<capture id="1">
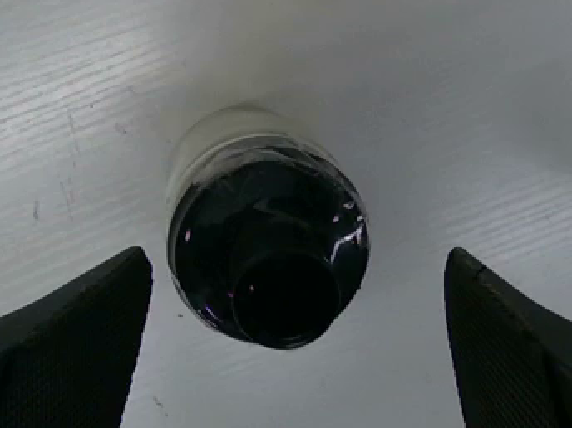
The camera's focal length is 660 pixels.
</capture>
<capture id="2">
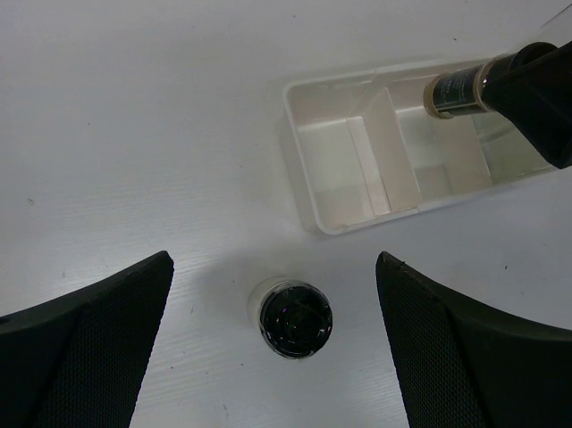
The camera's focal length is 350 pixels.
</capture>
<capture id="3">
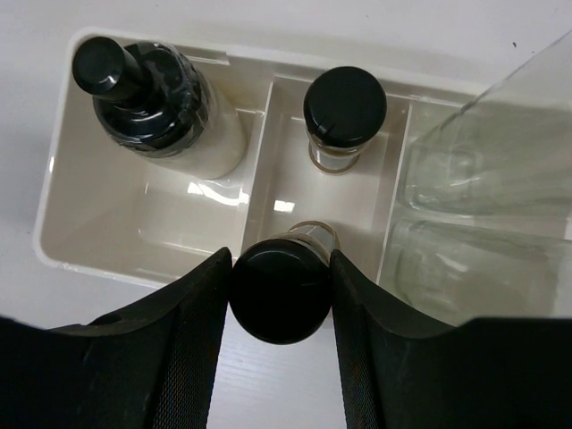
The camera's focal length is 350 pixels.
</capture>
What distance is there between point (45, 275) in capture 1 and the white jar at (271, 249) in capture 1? 16.3 cm
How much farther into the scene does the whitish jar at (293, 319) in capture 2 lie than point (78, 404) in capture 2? 17.4 cm
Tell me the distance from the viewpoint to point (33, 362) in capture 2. 6.8 cm
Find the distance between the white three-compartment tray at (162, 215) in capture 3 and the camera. 29.0 cm
